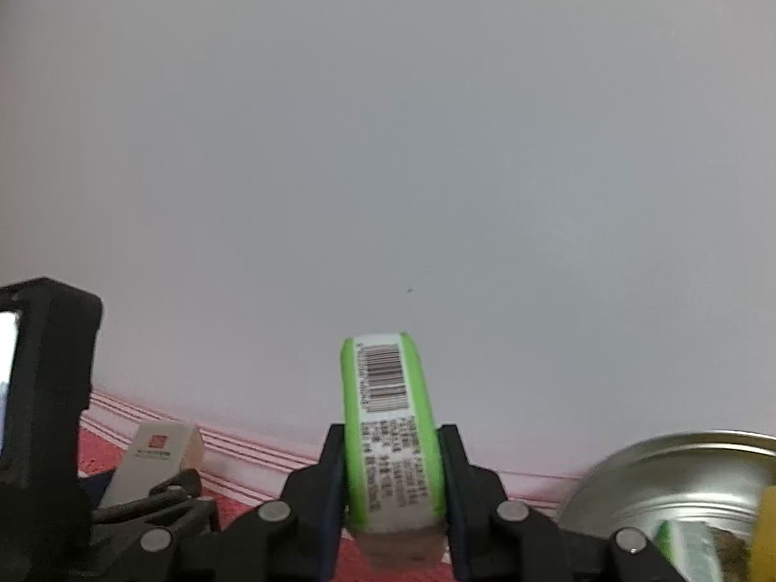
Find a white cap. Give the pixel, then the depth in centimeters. This photo doesn't show any white cap.
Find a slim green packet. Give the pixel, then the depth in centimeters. 389,399, 11.3 cm
